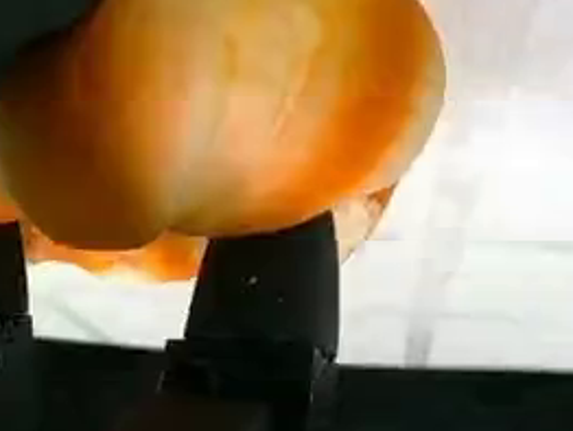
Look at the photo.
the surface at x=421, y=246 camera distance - 284 millimetres.
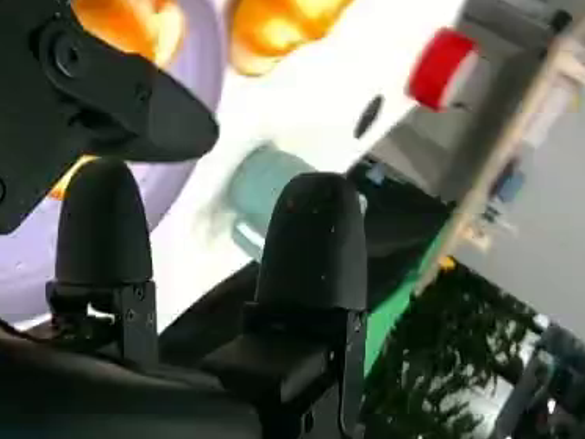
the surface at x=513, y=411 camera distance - 4268 millimetres.
